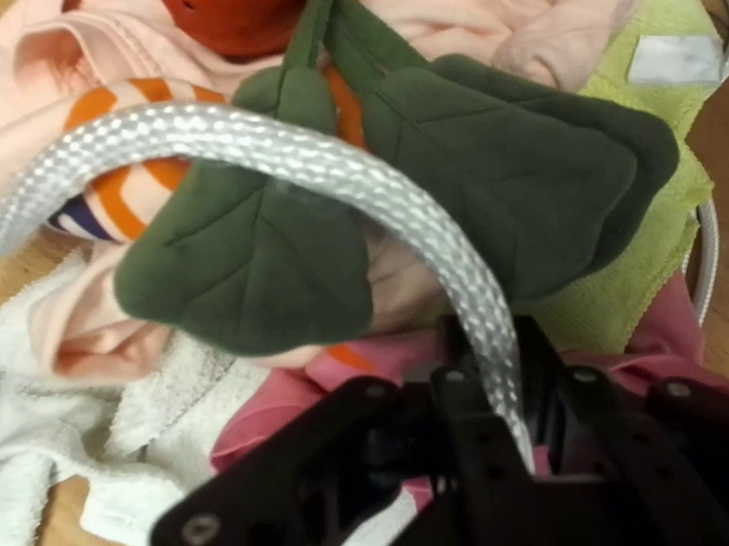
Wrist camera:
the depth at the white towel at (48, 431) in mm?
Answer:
233 mm
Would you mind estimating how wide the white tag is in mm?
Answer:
17 mm
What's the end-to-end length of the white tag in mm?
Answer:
32 mm
